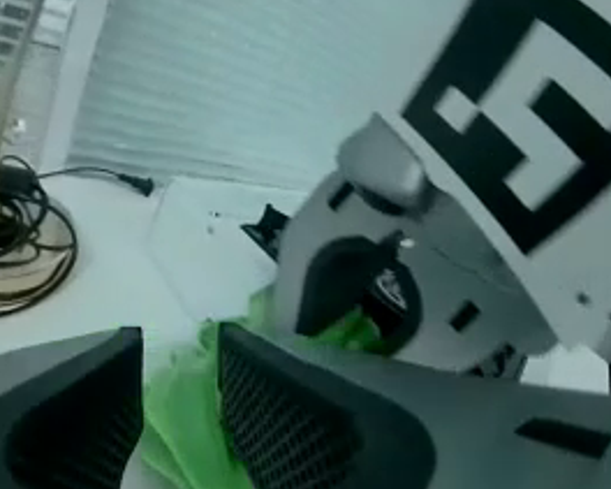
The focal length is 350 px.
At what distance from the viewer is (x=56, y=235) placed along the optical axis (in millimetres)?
257

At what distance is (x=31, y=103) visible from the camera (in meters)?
0.29

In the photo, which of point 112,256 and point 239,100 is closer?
point 112,256

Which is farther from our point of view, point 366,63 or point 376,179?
point 366,63

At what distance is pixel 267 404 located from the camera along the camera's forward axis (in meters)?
0.10

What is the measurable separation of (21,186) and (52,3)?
0.732ft

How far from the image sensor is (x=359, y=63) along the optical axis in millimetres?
622

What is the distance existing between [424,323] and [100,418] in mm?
113

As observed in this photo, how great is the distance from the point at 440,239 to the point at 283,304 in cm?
8.0

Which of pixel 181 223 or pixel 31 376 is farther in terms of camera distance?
pixel 181 223

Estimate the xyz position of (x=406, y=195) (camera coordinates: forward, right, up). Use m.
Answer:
(0.107, 0.030, 0.013)

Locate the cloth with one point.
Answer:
(195,455)

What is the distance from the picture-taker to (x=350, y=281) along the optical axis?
0.18 meters

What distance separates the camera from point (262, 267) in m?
0.25

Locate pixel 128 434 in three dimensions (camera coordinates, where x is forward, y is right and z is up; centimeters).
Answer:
(10.1, -5.1, -6.4)

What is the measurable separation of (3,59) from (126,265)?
0.28m

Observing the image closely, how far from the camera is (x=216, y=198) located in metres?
0.30

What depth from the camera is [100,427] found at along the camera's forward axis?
0.08m
